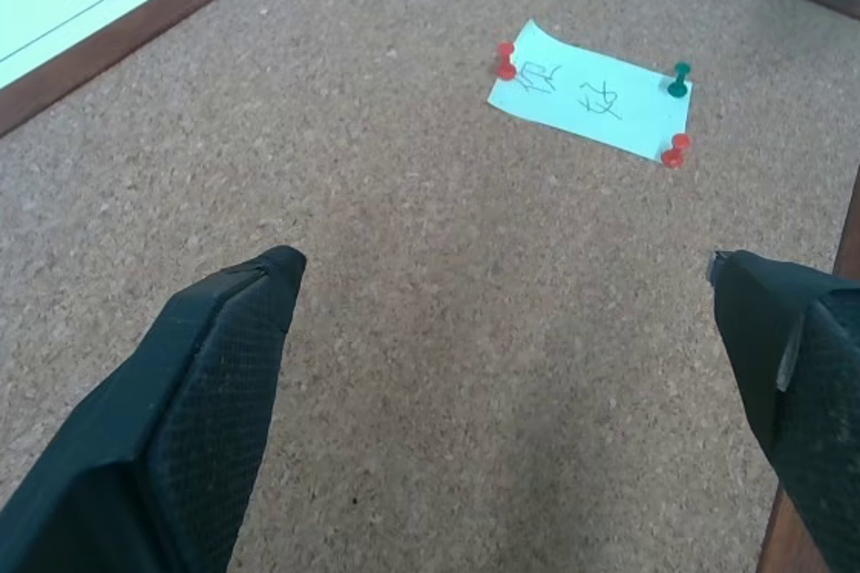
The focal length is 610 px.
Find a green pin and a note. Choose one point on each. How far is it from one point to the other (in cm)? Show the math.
Green pin: at (678, 89), depth ≈ 24.5 cm
Note: at (600, 97), depth ≈ 24.2 cm
Offset across the image ≈ 3.3 cm
Depth offset = 24.5 - 24.2 = 0.3 cm
Total distance = sqrt(offset across the image^2 + depth offset^2) = sqrt(3.3^2 + 0.3^2) = 3.3 cm
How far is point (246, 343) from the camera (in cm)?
8.0
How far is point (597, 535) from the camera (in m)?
0.150
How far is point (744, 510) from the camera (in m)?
0.156
